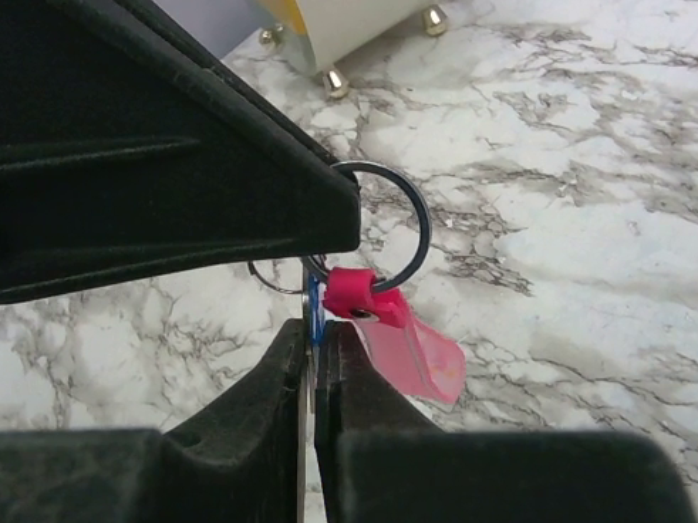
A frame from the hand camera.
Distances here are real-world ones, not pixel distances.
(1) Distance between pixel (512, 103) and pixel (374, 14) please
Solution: 16.0 centimeters.
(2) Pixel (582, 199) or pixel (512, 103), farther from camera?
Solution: Pixel (512, 103).
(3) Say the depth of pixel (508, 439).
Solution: 3.5 centimeters.
